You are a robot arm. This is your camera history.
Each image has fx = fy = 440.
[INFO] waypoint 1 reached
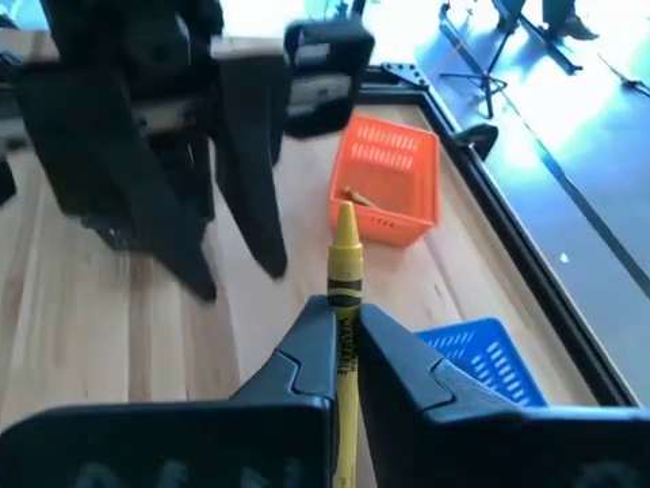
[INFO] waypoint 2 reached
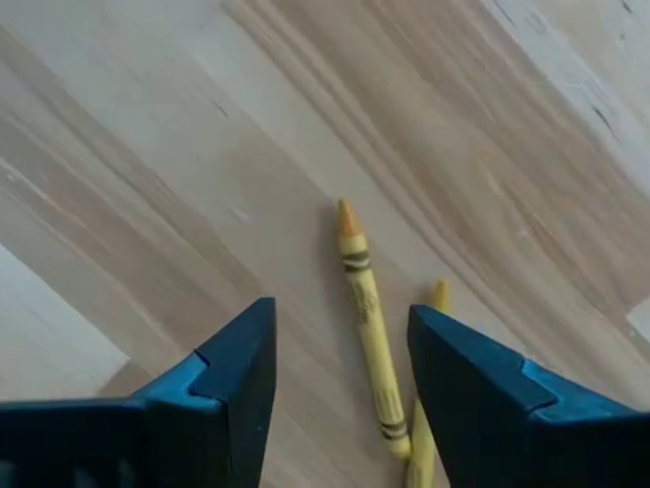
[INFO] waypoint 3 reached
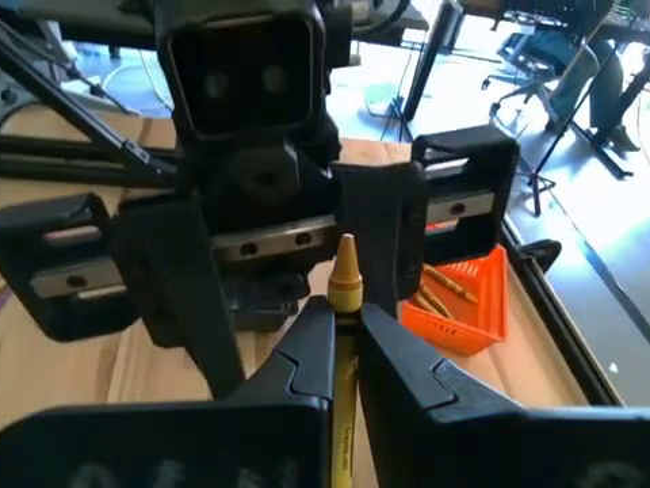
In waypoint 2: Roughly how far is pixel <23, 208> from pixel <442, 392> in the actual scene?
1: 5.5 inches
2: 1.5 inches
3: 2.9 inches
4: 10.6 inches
1: 5.5 inches
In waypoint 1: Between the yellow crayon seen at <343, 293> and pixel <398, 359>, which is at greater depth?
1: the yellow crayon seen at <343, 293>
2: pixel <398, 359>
1: the yellow crayon seen at <343, 293>
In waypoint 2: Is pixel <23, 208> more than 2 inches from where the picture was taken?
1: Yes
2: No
1: Yes
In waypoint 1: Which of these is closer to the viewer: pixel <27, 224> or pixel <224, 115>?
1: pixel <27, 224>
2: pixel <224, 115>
2: pixel <224, 115>
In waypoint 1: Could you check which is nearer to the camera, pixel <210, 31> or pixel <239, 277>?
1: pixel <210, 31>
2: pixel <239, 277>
1: pixel <210, 31>
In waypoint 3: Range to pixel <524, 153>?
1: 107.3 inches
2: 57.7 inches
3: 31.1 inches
1: 107.3 inches
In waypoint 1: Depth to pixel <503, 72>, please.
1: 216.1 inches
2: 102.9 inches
2: 102.9 inches
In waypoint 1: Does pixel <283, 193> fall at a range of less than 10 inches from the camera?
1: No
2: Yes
1: No
